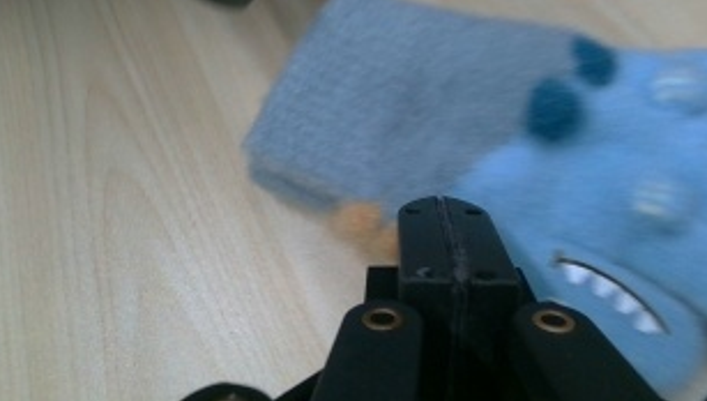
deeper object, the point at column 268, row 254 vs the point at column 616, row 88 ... The point at column 268, row 254.
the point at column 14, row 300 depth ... 14.7 centimetres.
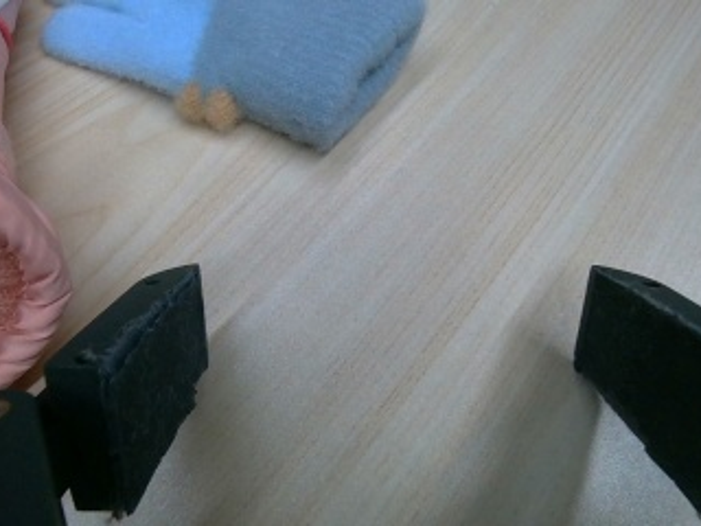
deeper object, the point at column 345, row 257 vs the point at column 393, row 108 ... The point at column 393, row 108.
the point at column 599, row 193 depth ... 12.4 centimetres.
